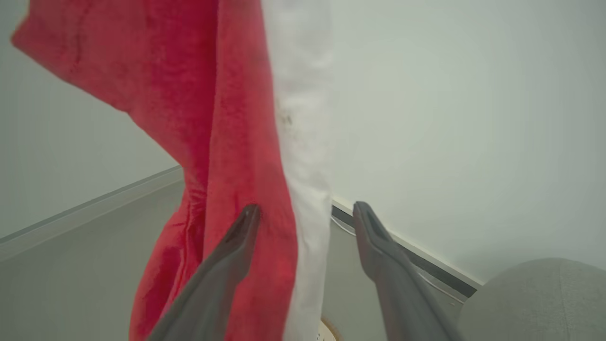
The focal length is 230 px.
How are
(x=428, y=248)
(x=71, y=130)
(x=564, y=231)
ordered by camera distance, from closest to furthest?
(x=564, y=231), (x=71, y=130), (x=428, y=248)

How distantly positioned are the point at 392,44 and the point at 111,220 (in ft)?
2.884

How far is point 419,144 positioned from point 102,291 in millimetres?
772

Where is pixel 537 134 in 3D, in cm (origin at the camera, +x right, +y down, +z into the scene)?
(43.8, -9.9, 41.8)

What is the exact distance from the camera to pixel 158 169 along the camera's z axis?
0.764 metres

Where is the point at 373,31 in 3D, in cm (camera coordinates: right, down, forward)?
(16.2, -35.8, 53.0)

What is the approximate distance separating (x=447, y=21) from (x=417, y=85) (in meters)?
0.123

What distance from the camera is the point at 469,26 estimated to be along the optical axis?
0.418 metres

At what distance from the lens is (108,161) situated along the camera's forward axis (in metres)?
0.635

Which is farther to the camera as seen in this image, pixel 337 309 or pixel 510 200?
pixel 337 309

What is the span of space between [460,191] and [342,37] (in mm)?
474

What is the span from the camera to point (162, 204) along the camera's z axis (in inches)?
30.01

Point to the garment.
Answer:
(227,142)

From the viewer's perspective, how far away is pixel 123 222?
67.4 centimetres

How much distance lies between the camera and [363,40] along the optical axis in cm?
55.0

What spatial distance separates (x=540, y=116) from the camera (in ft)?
1.332

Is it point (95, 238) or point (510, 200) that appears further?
point (95, 238)

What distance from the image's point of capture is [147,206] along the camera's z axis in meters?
0.745
